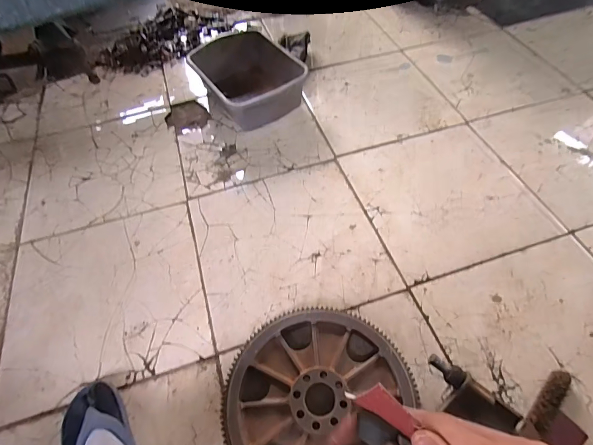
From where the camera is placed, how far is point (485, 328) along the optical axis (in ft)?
2.280

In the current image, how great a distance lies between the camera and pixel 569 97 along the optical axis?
1073 mm

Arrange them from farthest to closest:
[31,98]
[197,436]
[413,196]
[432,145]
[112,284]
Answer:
1. [31,98]
2. [432,145]
3. [413,196]
4. [112,284]
5. [197,436]

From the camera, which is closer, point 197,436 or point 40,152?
point 197,436

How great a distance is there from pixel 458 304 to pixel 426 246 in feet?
0.461

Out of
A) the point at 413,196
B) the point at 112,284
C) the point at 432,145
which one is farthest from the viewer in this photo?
the point at 432,145

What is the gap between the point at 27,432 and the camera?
0.628 m

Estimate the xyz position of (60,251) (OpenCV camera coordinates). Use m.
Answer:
(-0.550, 0.068, 0.847)

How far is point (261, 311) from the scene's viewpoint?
732 millimetres

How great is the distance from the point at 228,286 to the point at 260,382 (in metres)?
0.223

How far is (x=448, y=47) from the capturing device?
1.240 meters

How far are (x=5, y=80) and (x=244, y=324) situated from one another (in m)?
0.645

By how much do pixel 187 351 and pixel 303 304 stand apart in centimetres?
24.2

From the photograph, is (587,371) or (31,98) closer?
(587,371)

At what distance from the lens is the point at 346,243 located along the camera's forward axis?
81.7 cm

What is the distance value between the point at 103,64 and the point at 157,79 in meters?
0.235

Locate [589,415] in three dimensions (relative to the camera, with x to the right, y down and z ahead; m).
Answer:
(0.486, 0.319, 0.601)

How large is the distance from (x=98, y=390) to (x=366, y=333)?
47.3cm

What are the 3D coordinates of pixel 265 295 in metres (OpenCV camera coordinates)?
(-0.064, 0.152, 0.753)

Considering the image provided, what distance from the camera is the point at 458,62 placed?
3.873ft

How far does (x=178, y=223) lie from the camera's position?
88.2cm

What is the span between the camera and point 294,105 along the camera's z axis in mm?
1047

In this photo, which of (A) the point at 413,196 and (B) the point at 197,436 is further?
(A) the point at 413,196
